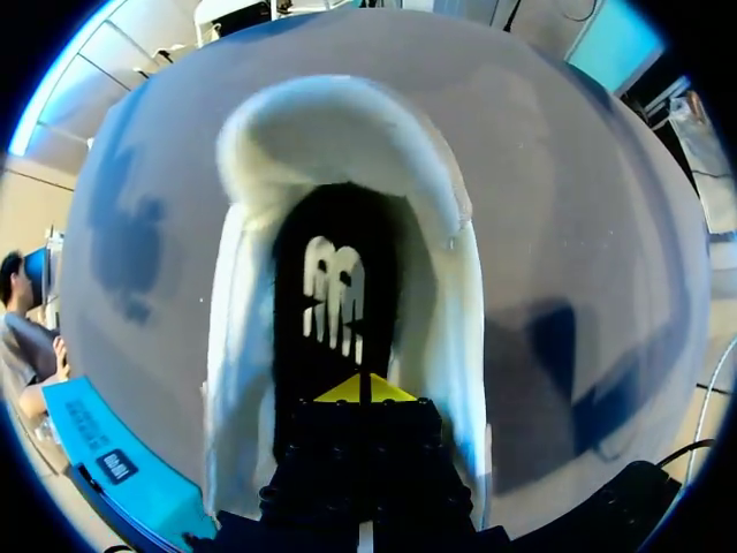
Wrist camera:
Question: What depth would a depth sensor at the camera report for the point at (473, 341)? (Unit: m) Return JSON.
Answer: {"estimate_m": 0.060}

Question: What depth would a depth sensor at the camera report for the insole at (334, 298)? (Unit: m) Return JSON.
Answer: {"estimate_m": 0.108}

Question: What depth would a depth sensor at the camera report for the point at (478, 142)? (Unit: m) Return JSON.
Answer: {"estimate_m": 0.146}

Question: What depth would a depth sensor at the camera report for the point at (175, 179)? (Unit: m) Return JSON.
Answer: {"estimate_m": 0.170}

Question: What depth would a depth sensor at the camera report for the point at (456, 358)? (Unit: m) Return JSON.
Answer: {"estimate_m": 0.062}

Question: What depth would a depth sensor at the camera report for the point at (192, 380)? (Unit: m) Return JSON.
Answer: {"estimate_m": 0.160}

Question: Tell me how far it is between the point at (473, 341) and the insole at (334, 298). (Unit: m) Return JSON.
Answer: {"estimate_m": 0.065}

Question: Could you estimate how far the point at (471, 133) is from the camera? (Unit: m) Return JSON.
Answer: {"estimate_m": 0.147}

